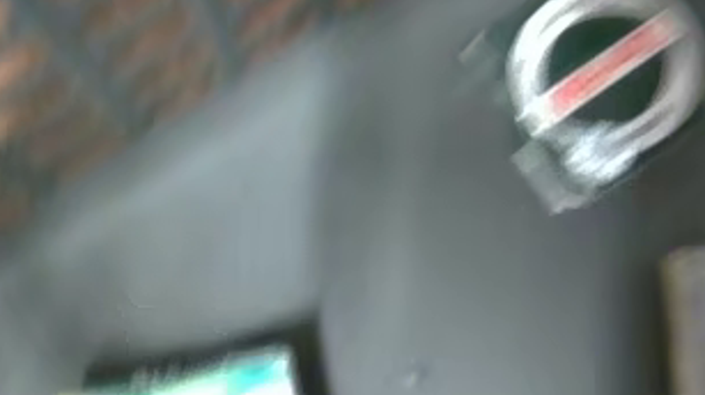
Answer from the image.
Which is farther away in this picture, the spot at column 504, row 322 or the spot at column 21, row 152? the spot at column 504, row 322
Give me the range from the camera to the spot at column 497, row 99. around 26.5 centimeters
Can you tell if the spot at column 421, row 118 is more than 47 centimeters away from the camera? no
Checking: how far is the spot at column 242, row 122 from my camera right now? around 25.8 centimeters
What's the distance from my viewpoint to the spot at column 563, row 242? around 26.1 centimeters
